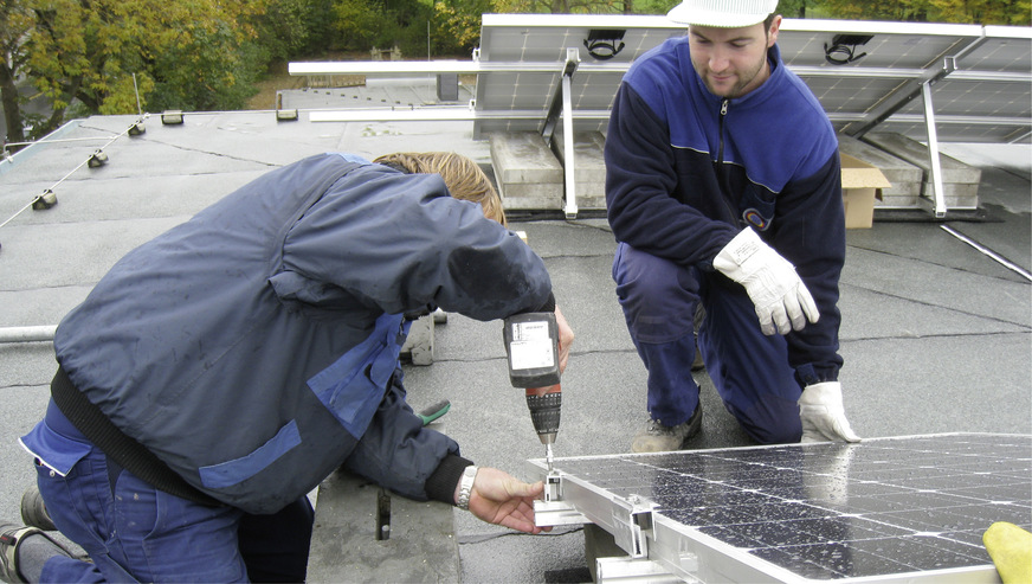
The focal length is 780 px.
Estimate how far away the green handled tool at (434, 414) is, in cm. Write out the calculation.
Edges: (421, 420), (450, 402)
True size parallel to the image plane ≈ 13.3 cm
Size in the image = √((450 - 421)² + (420 - 402)²) = 34 px
Distance from the camera = focal length · true size / size in the image = 780 · 13.3 / 34 = 305.1 cm
